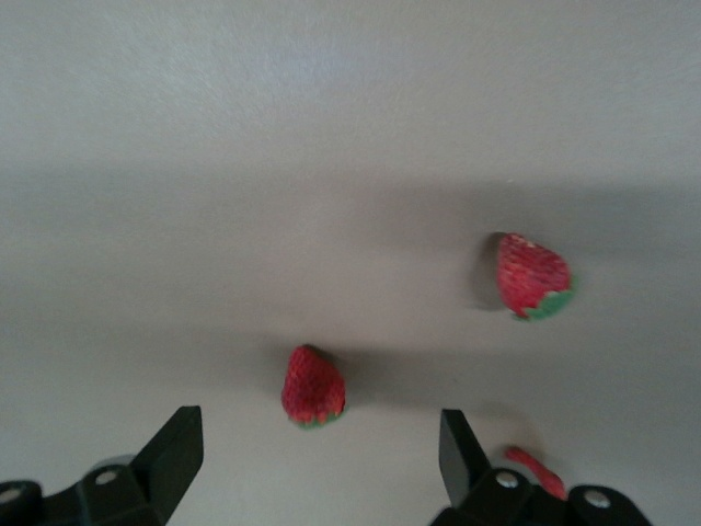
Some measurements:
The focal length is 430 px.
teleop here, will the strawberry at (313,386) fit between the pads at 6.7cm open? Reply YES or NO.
YES
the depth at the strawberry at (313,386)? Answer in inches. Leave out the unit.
7.9
